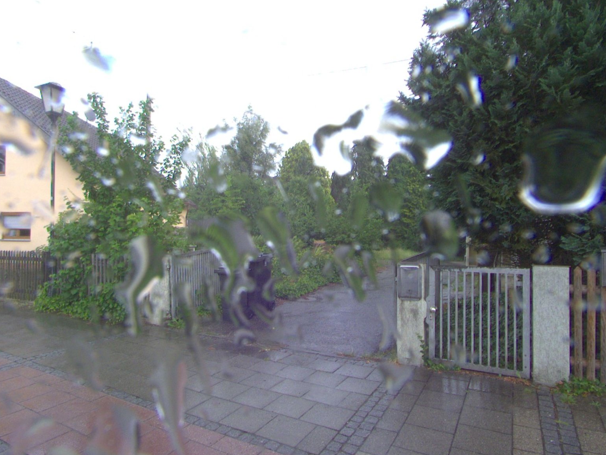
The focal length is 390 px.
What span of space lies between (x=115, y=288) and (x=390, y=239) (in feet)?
113

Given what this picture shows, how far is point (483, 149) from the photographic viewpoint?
4.02 metres

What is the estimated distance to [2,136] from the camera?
1536 cm

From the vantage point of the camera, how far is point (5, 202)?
15.2 metres

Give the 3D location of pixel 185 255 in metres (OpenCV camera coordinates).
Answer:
(-2.00, 0.45, 6.42)

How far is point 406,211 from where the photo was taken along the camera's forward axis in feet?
127

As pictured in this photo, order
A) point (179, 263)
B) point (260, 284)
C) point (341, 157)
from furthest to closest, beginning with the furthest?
point (341, 157), point (260, 284), point (179, 263)

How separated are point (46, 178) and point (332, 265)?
1230 cm

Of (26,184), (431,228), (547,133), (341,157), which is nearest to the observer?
(547,133)

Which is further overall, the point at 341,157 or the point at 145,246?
the point at 341,157

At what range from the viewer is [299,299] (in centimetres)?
835

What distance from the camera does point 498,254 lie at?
5836 mm

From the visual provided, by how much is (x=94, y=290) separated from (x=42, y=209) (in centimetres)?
1110

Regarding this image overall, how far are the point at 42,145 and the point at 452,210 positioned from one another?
1648 cm

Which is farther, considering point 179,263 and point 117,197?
point 117,197

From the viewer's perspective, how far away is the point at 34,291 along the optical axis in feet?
25.1

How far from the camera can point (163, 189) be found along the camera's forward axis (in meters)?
7.48

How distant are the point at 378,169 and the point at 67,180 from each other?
30722 millimetres

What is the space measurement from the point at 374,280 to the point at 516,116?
8.04 m

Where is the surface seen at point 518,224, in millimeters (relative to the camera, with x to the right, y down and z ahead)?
(2220, -26, 4099)

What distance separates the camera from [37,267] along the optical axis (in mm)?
7685

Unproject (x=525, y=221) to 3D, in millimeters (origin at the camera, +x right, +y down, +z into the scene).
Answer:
(2264, -56, 4053)

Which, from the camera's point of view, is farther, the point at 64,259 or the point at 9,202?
the point at 9,202
